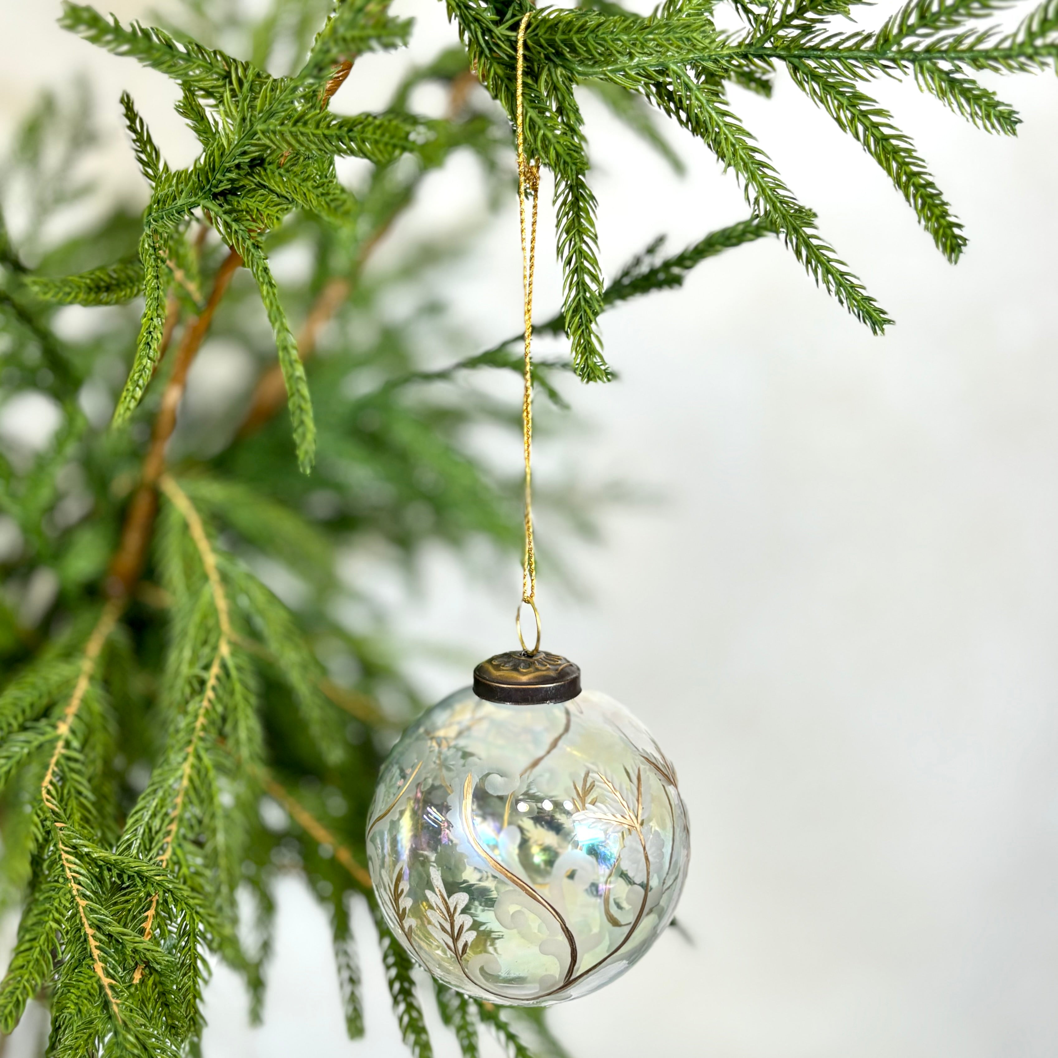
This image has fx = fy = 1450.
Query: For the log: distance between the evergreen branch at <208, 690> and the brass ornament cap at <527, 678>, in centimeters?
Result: 9.7
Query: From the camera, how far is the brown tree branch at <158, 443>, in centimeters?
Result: 45.1
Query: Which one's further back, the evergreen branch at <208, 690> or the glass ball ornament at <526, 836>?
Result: evergreen branch
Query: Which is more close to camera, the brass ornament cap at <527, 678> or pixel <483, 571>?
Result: brass ornament cap at <527, 678>
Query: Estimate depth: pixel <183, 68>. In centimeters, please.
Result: 31.2
